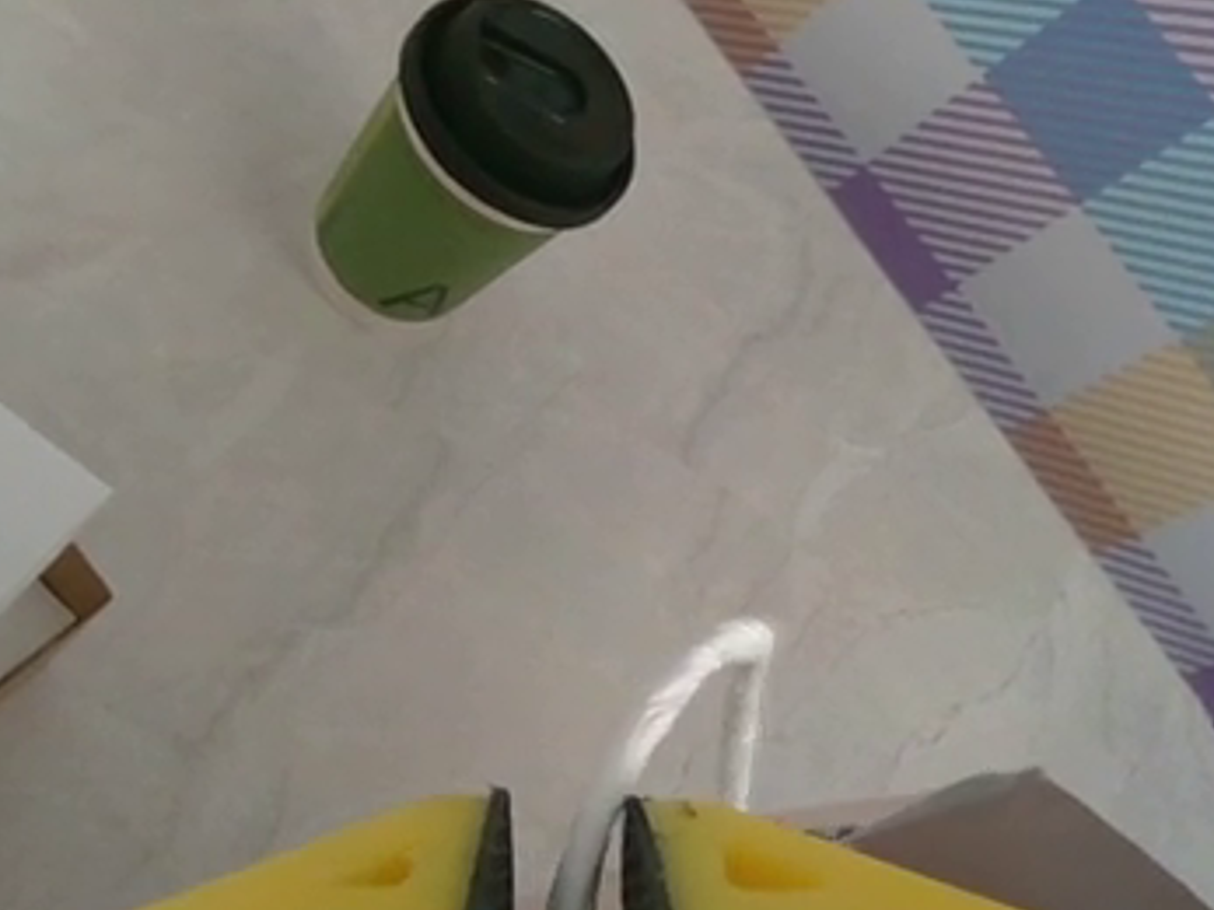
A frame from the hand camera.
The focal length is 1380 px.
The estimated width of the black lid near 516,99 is 8.7 cm.
